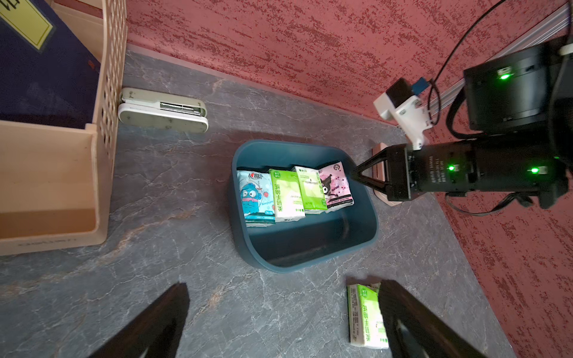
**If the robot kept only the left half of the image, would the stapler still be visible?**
yes

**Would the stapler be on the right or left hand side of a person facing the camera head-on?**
right

